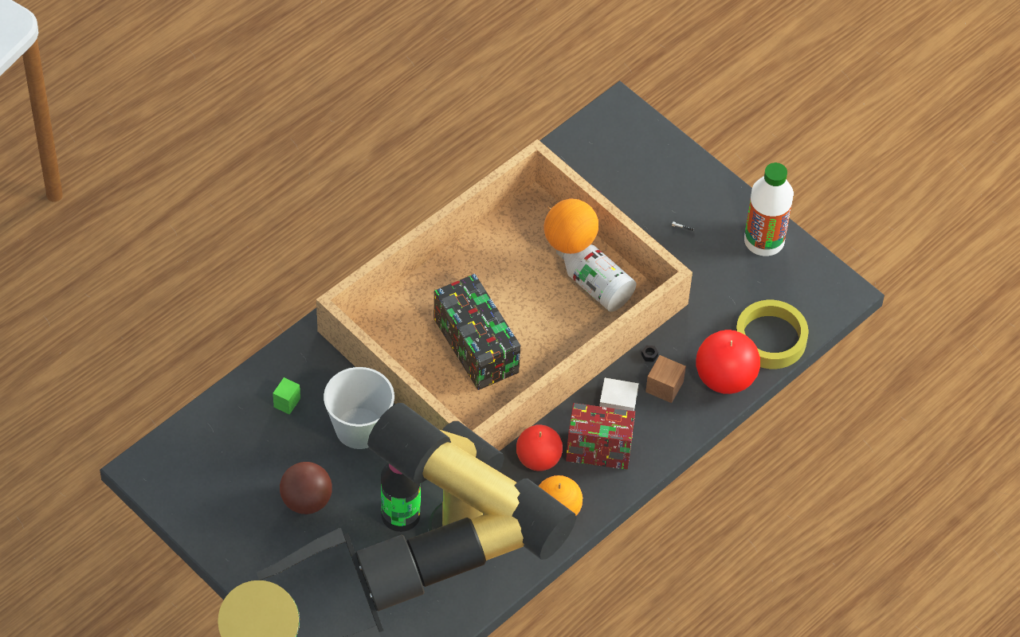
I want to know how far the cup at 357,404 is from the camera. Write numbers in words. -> three hundred seventy-nine centimetres
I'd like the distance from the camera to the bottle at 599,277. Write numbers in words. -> three hundred eighty-seven centimetres
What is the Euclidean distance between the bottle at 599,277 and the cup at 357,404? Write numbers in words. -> thirty-seven centimetres
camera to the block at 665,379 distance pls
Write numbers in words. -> three hundred eighty centimetres
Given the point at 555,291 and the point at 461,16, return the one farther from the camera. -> the point at 461,16
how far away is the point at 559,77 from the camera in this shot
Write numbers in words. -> five hundred twenty-four centimetres
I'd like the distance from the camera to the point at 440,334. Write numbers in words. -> three hundred eighty-seven centimetres
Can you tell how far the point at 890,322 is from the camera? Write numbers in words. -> four hundred ninety-five centimetres
